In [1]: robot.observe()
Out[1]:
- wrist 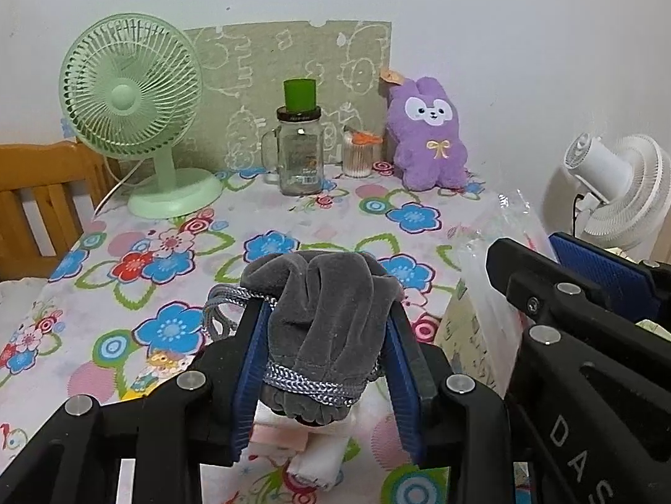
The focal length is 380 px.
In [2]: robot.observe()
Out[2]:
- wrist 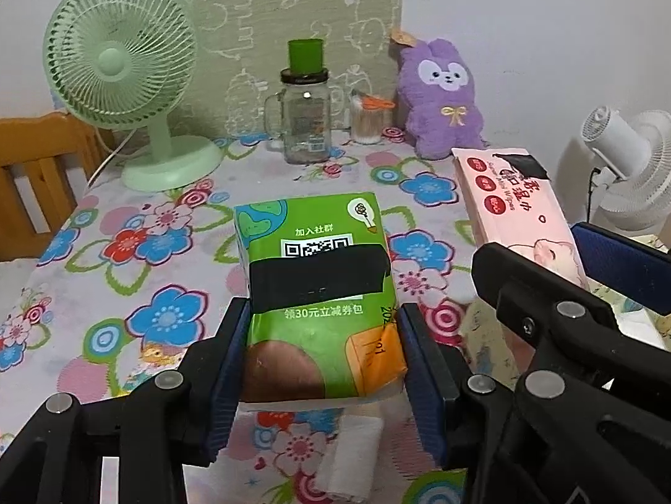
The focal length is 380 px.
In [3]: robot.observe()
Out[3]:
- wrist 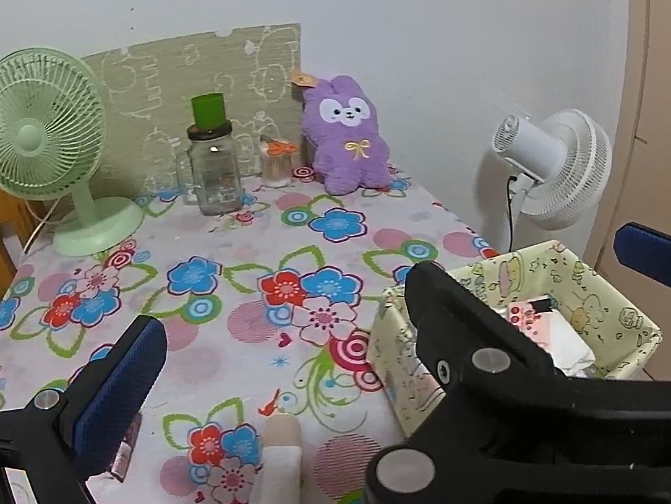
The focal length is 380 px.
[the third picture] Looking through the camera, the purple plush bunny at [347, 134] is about 62.0 cm away.
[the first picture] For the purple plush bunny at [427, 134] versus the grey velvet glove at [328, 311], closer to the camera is the grey velvet glove.
